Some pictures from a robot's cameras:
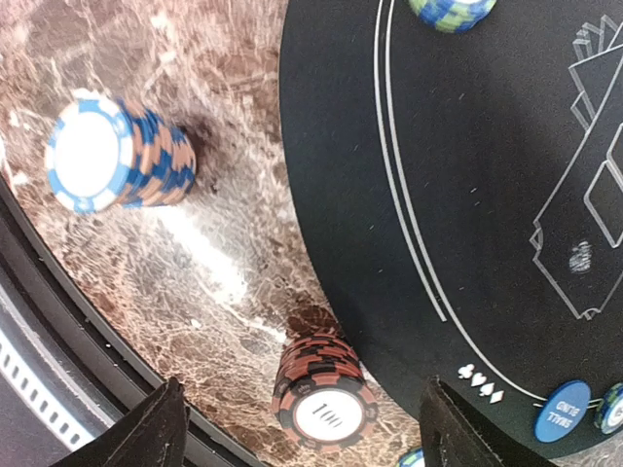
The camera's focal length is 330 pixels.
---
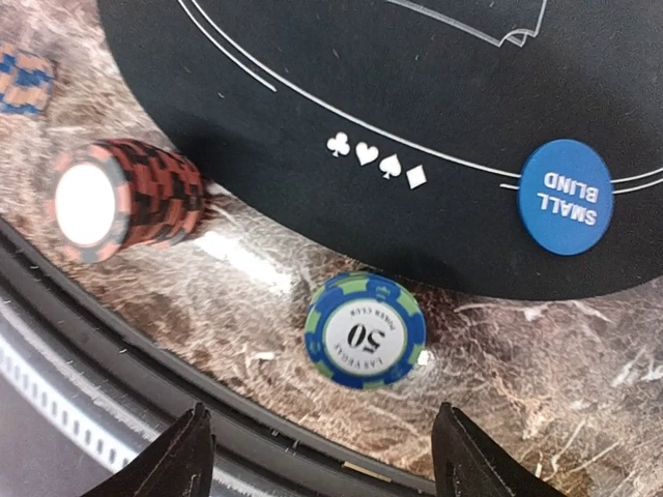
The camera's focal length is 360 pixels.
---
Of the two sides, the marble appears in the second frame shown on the right.
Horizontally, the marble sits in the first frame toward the left.
